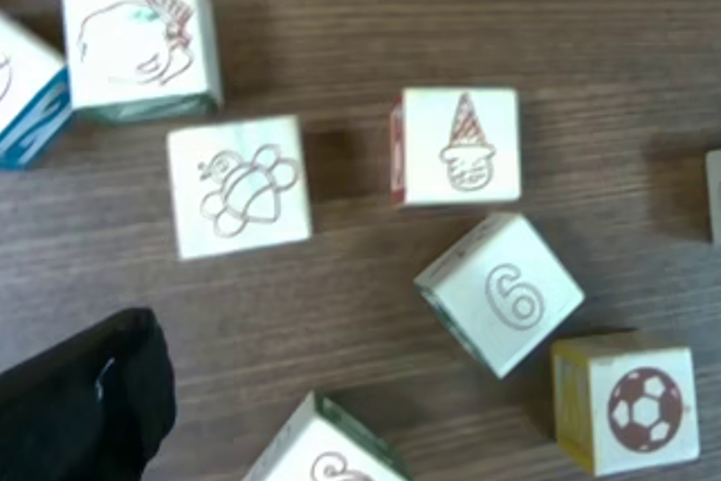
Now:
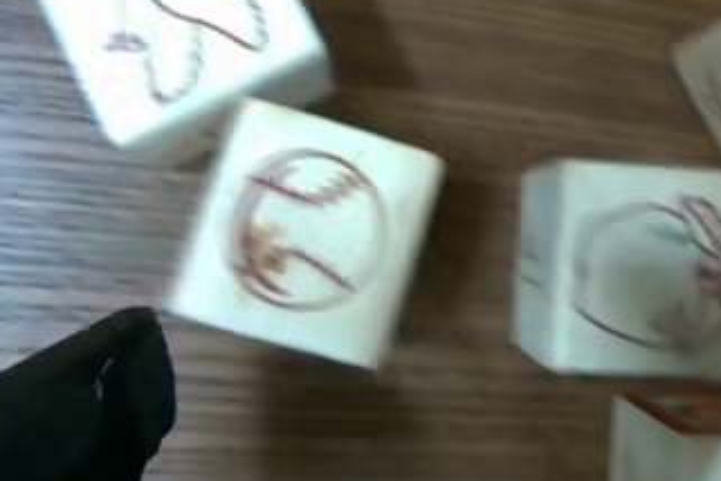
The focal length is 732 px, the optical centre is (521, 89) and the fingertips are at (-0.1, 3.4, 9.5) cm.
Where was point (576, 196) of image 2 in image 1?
[73, 5]
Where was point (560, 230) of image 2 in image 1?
[65, 26]
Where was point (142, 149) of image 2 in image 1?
out of view
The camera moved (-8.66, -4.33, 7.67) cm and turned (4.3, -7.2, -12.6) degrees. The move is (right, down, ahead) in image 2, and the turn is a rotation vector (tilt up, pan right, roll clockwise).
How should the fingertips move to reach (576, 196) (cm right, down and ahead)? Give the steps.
Match in image 1: (73, 5)
Lens distortion: small
Corrected for the turn = (73, 5) rotated by (-4.3, 7.2, 12.6) degrees = (215, -16)
Shift in x = 215 - 576 = -361 px
Pixels from centre = 215 - 521 = -306 px
Depth = (focal length * move right - pixels from centre * move ahead) / shift = (732 * (-8.66) - (-306) * 7.67) / (-361) = (-6339.12 - (-2347.02)) / (-361) = -3992.1 / (-361) = 11.1 cm
Right of the camera = (x - centre x) * depth / focal length = (576 - 521) * 11.1 / 732 = 0.8 cm
Down from the camera = (y - centre y) * depth / focal length = (196 - 89) * 11.1 / 732 = 1.6 cm
Offset = (right, down, depth) - fingertips = (0.8, 1.6, 11.1) - (-0.1, 3.4, 9.5) = (0.9, -1.8, 1.6) cm
Between the fingers? no
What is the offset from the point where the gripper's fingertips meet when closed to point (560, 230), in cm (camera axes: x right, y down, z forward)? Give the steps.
Match in image 1: (65, 26)
Lens distortion: small
Corrected for the turn = (65, 26) rotated by (-4.3, 7.2, 12.6) degrees = (203, 2)
Shift in x = 203 - 560 = -357 px
Pixels from centre = 203 - 521 = -318 px
Depth = (focal length * move right - pixels from centre * move ahead) / shift = (732 * (-8.66) - (-318) * 7.67) / (-357) = (-6339.12 - (-2439.06)) / (-357) = -3900.06 / (-357) = 10.9 cm
Right of the camera = (x - centre x) * depth / focal length = (560 - 521) * 10.9 / 732 = 0.6 cm
Down from the camera = (y - centre y) * depth / focal length = (230 - 89) * 10.9 / 732 = 2.1 cm
Offset = (right, down, depth) - fingertips = (0.6, 2.1, 10.9) - (-0.1, 3.4, 9.5) = (0.7, -1.3, 1.4) cm
Between the fingers? no
